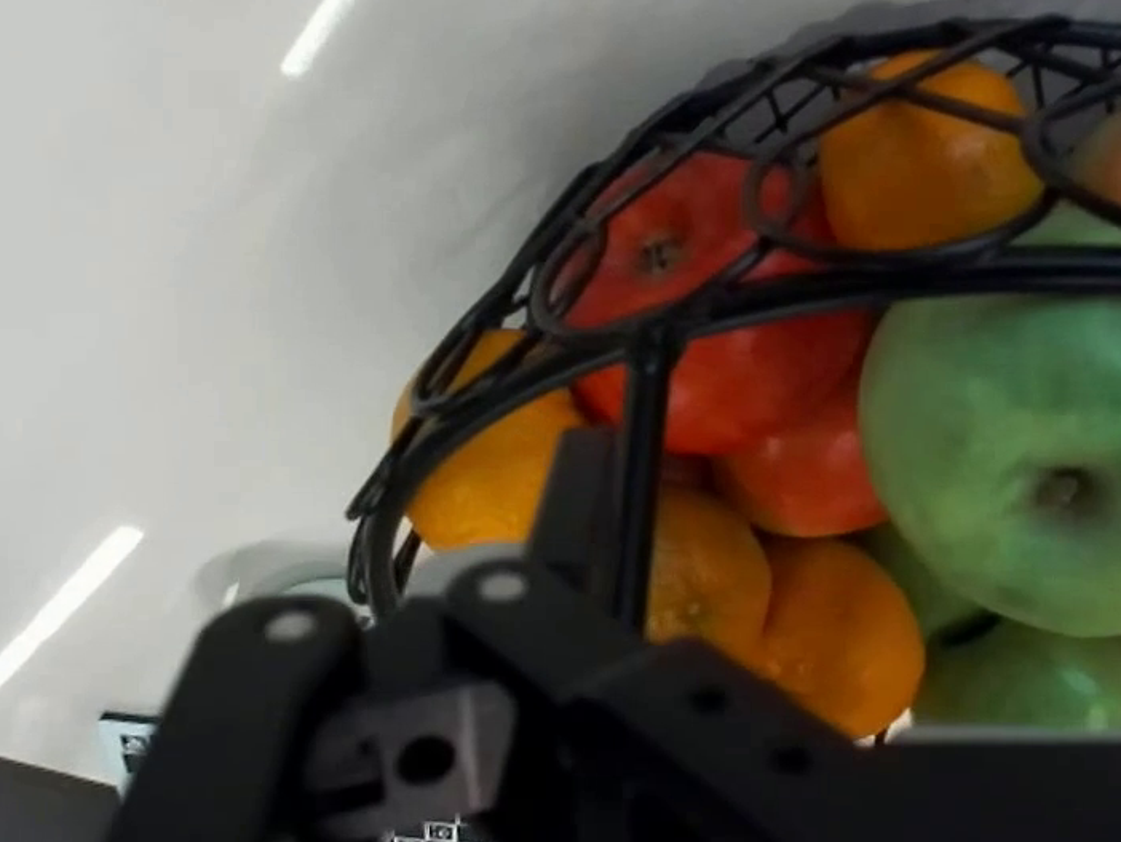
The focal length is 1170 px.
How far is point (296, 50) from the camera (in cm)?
29.1
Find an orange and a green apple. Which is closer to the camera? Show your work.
Orange: at (930, 181), depth: about 22.2 cm
Green apple: at (1064, 413), depth: about 17.2 cm
Compare the depths: 17.2 < 22.2
Closer: green apple
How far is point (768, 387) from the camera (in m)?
0.25
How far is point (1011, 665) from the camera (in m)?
0.31
